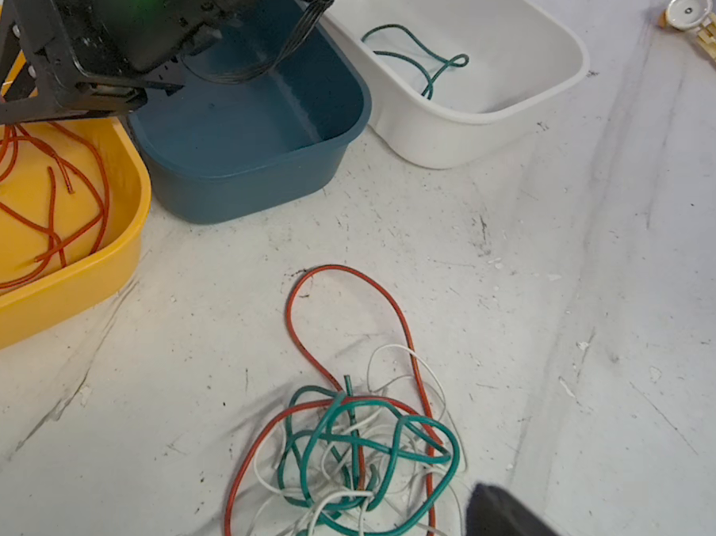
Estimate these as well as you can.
3D distance between pixel (643, 507) and pixel (137, 57) (inches): 13.4
depth difference (pixel (208, 142) farther than the yellow tub near (0, 323)) (inches): 6.0
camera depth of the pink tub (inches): No pink tub in this image
line length pixel (26, 290) to pixel (147, 71) (inches): 4.8
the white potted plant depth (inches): No white potted plant in view
